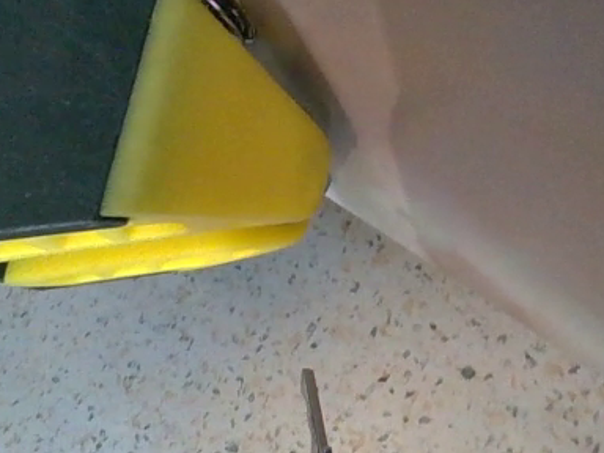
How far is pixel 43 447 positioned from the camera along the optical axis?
0.690 feet

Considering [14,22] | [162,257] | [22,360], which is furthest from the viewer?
[22,360]

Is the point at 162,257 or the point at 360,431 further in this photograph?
the point at 360,431

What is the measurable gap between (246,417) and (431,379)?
0.186 ft

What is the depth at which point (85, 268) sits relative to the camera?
0.122 meters

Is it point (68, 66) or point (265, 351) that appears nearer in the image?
point (68, 66)

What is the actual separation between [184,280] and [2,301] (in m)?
0.107

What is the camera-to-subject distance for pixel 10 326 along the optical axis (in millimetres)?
264

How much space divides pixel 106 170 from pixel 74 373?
163 millimetres

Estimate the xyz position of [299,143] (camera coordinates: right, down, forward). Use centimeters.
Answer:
(0.0, -1.4, 10.8)

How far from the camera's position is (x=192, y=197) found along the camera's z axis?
9.2cm

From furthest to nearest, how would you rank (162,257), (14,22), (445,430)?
(445,430)
(162,257)
(14,22)

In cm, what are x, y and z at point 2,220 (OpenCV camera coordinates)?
(-3.9, -0.1, 8.2)

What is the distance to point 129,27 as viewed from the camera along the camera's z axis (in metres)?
0.089

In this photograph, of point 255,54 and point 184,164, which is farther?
point 255,54

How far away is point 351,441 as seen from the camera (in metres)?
0.155

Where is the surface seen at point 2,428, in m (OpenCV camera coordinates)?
(-0.112, 0.075, 0.227)

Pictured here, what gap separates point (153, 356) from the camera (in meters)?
0.210

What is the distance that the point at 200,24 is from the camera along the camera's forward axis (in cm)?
9.3

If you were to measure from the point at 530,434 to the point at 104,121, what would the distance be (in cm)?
11.1

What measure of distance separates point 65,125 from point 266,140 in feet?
0.102

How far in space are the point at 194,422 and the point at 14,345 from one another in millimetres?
110

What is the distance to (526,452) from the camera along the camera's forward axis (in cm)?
13.3
